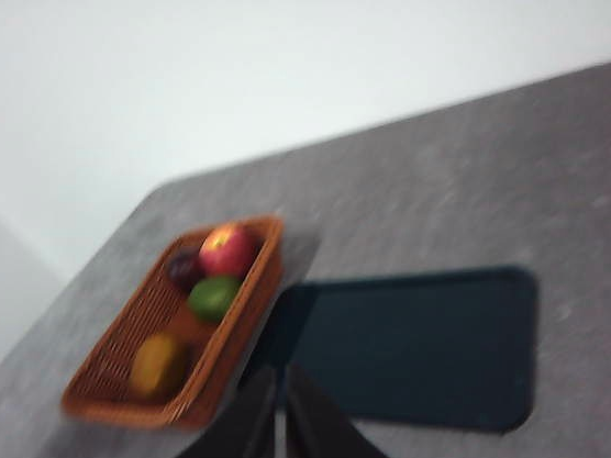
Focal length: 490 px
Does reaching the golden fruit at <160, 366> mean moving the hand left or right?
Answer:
left
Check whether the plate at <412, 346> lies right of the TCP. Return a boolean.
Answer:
True
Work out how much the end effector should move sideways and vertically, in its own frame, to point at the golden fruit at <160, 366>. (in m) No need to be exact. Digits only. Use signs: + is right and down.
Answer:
-0.12, 0.22
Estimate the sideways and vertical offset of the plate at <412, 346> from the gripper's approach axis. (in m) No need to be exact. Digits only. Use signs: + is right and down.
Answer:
0.12, 0.16
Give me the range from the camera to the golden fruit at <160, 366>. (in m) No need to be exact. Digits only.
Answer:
0.52
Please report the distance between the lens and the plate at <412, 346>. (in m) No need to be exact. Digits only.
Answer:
0.44
